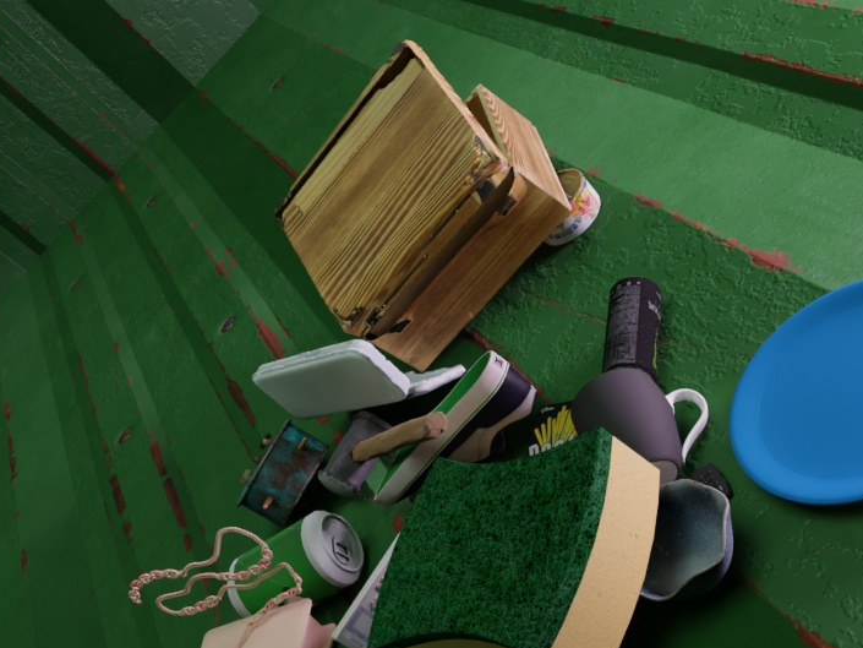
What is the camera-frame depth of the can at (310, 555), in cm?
122.4
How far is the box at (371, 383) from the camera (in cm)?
130.9
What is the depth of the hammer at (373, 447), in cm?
118.2
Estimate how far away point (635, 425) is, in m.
0.962
